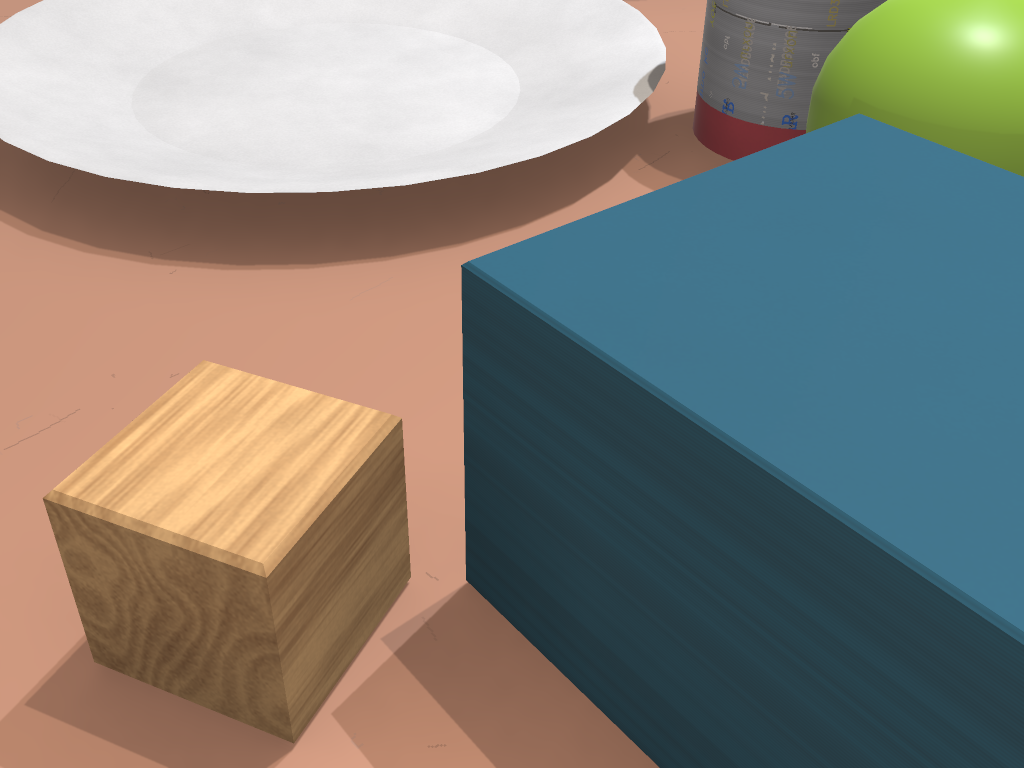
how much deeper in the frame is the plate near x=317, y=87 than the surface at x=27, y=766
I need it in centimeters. 23.3 cm
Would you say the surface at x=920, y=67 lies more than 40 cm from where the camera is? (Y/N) N
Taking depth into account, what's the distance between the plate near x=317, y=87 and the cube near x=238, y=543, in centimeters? 28.7 cm
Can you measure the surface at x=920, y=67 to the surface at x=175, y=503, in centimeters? 21.3 cm
